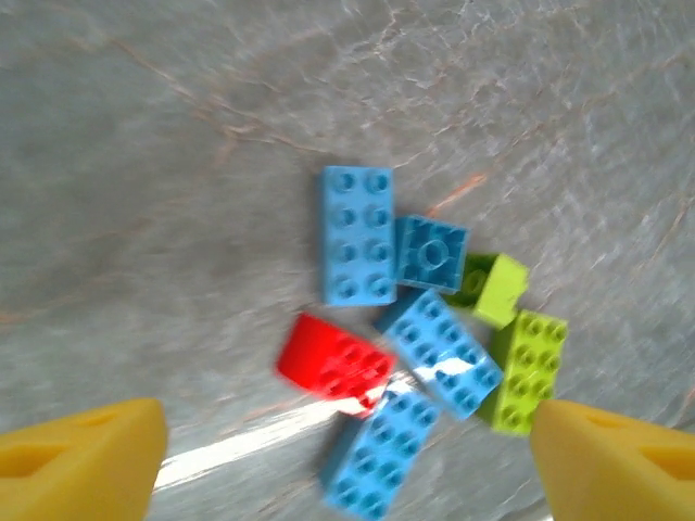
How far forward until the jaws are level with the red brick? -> 85 mm
